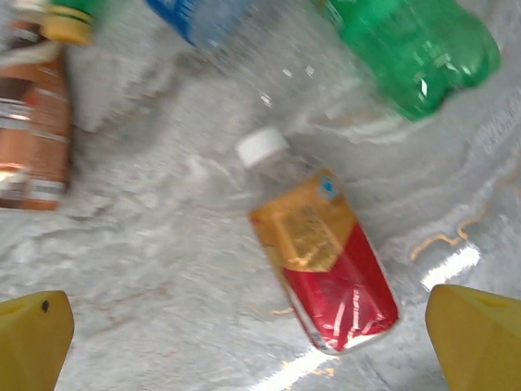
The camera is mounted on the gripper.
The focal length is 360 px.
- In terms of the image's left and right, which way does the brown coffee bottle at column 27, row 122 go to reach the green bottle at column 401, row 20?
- Right.
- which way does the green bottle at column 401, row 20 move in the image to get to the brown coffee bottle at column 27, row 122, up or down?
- Down.
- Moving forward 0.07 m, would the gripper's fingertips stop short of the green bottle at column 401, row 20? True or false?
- True.
